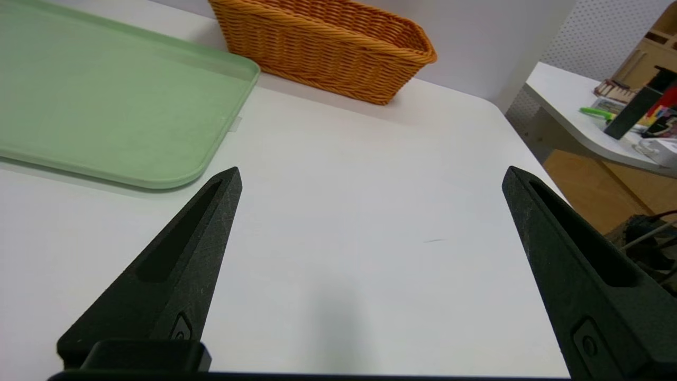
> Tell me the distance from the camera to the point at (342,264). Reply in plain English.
24.4 centimetres.
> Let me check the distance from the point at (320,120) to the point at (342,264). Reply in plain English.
20.7 centimetres
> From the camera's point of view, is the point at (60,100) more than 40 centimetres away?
no
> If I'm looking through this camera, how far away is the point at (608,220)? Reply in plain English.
It's roughly 193.3 centimetres from the lens.
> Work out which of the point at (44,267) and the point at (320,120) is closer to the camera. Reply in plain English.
Closer: the point at (44,267)
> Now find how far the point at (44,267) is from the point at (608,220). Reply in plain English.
I'd say 242.8 centimetres.
